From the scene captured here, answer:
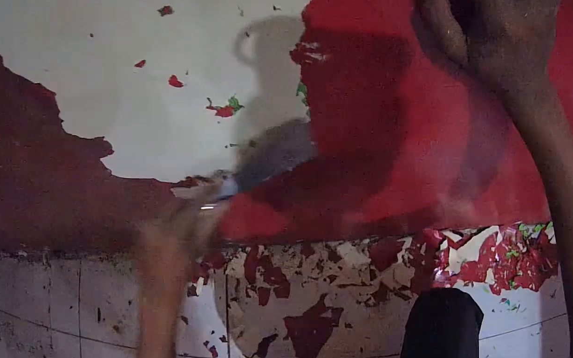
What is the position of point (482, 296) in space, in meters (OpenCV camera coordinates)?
(0.546, 0.304, 0.610)

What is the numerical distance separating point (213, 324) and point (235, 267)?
169 millimetres

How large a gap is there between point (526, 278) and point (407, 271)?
0.418 meters

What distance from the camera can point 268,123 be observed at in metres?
0.271

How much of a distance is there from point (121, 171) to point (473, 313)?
60.1 cm

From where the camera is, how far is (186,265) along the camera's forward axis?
269 mm

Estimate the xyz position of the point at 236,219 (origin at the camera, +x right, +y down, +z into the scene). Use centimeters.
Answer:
(-13.5, 10.8, 76.4)

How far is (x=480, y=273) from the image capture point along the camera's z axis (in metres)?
0.634

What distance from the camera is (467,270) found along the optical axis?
0.637 metres

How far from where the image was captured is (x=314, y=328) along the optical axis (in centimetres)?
65.0

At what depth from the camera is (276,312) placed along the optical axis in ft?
2.237

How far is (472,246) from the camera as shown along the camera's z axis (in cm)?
65.1

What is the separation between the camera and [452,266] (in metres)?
0.633

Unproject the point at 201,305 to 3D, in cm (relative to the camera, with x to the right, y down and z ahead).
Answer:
(-23.8, 34.0, 70.9)

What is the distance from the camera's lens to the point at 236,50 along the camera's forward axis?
0.184 m

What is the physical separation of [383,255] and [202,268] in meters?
0.492

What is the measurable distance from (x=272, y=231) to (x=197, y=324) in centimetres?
33.5
